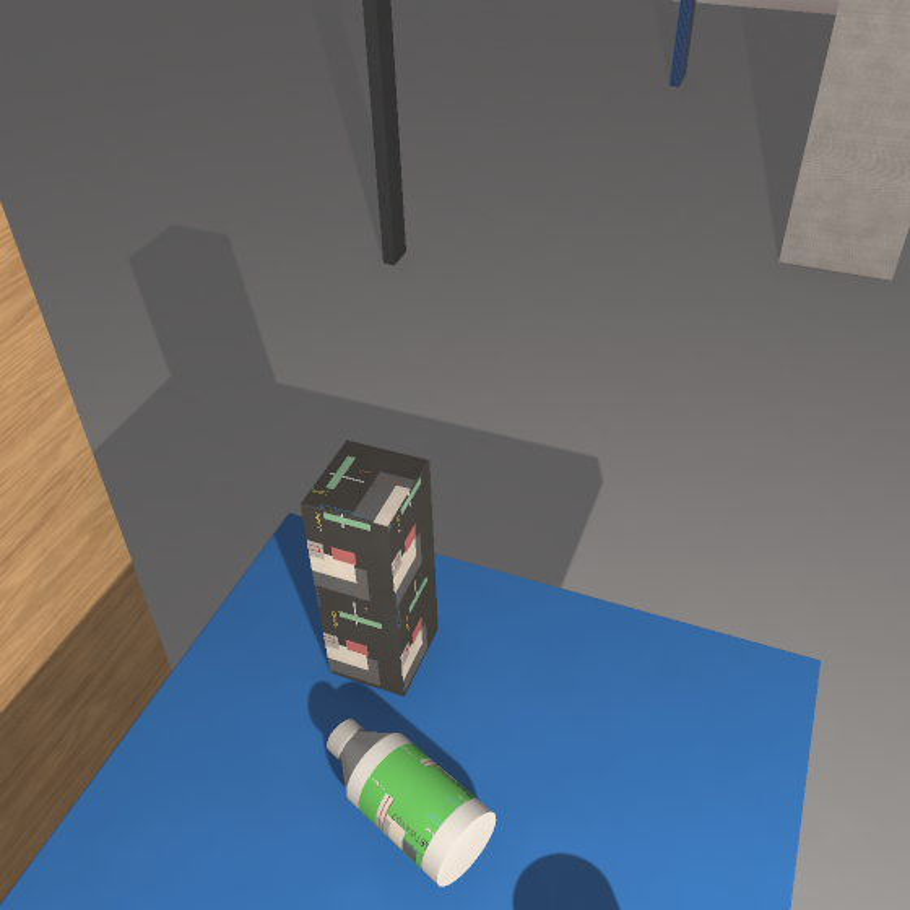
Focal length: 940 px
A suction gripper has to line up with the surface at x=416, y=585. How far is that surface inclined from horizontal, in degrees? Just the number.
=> 90
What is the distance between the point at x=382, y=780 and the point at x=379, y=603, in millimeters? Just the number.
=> 132
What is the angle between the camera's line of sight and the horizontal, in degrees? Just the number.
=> 41
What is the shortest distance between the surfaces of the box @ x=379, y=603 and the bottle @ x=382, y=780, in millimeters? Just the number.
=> 55
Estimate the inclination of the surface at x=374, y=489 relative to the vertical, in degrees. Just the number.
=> 90
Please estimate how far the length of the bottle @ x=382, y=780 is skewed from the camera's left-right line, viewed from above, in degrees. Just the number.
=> 43
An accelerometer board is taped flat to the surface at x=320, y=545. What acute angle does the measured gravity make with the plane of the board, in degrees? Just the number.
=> 0
